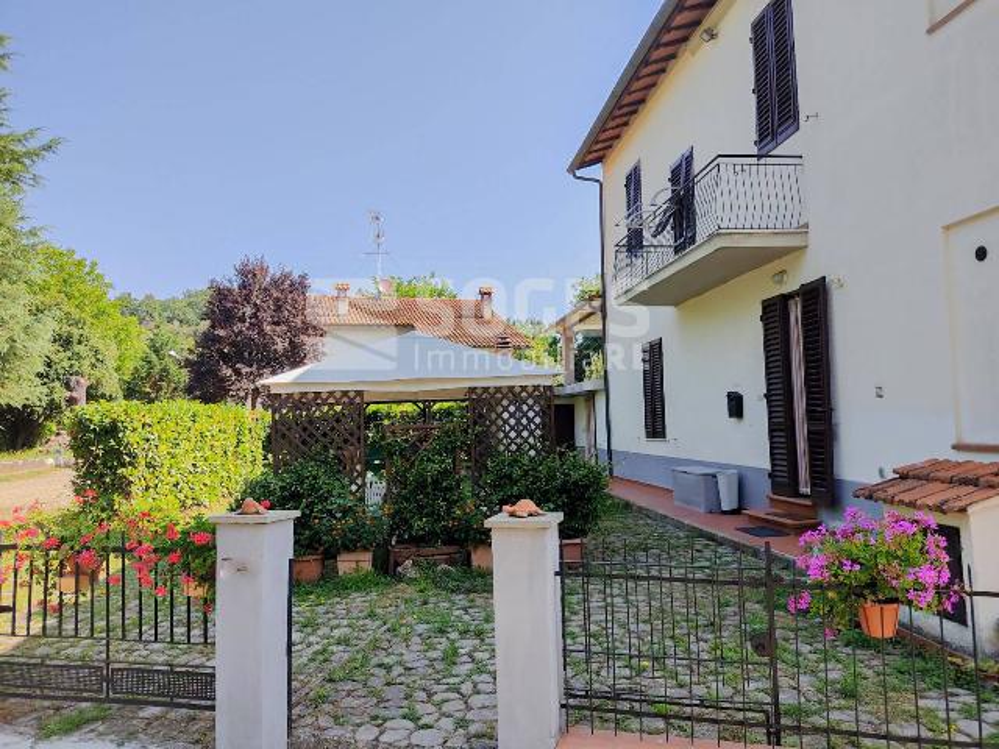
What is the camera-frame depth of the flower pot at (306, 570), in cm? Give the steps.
Edges: (292, 568), (323, 568)
Actual size across the line of sight ≈ 32.6 cm
Apparent size = 323 - 292 = 31 px
Focal length ≈ 630 px
Distance from the camera = focal length × actual size / apparent size = 630 × 32.6 / 31 = 662.5 cm
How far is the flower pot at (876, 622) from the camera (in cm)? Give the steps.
Edges: (858, 620), (899, 620)
Actual size across the line of sight ≈ 20.8 cm
Apparent size = 899 - 858 = 41 px
Distance from the camera = focal length × actual size / apparent size = 630 × 20.8 / 41 = 319.6 cm
